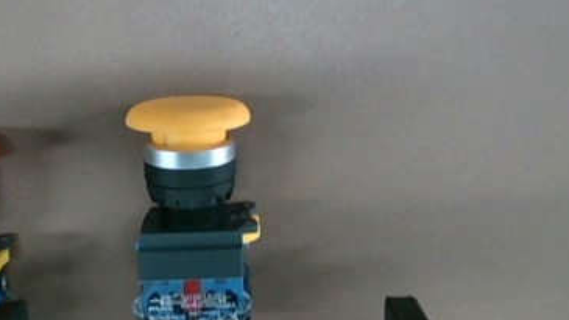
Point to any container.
not in the image
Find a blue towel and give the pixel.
no blue towel visible
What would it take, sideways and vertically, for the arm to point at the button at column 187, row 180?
0.8 cm to the left; 2.8 cm up
